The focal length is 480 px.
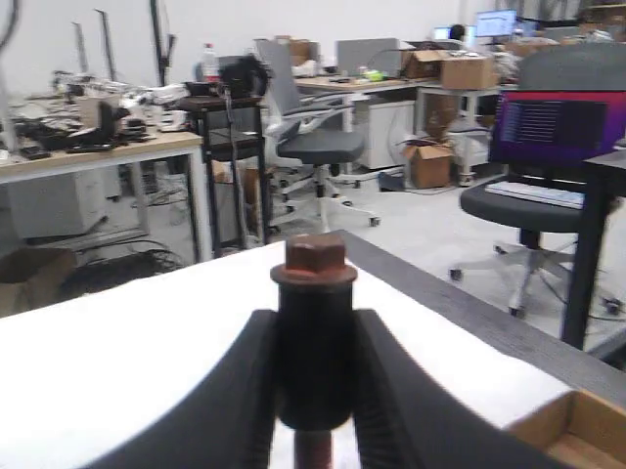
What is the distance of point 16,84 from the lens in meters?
4.188

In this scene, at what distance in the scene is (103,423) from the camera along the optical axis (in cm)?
43.5

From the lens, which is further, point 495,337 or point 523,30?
point 523,30

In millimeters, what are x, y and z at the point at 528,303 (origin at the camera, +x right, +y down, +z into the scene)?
(868, 367, 1948)

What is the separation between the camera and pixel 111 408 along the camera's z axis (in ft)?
1.484

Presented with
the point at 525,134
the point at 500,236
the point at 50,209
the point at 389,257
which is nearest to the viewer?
the point at 389,257

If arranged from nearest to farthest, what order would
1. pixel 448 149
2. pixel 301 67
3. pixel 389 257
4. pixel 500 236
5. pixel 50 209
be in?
pixel 389 257 < pixel 500 236 < pixel 50 209 < pixel 448 149 < pixel 301 67

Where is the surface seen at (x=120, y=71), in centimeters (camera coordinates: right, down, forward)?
(-179.5, -131.1, 447.7)

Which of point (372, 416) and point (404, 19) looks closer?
point (372, 416)

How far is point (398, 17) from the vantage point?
516.7 cm

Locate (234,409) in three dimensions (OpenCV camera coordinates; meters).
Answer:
(-0.012, 0.030, 0.074)

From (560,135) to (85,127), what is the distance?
74.10 inches

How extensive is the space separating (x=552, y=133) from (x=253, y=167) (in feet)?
4.993

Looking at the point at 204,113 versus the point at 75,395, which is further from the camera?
the point at 204,113

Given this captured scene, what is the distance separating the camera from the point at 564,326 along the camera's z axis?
1.372 meters

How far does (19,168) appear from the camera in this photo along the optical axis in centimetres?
152.7

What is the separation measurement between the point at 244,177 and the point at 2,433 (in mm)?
2307

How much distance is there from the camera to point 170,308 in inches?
24.58

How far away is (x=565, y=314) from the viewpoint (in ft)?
4.468

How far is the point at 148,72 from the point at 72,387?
4542 mm

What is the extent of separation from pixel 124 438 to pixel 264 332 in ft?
1.279

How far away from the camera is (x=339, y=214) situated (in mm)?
3069

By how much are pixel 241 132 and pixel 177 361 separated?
1902 mm
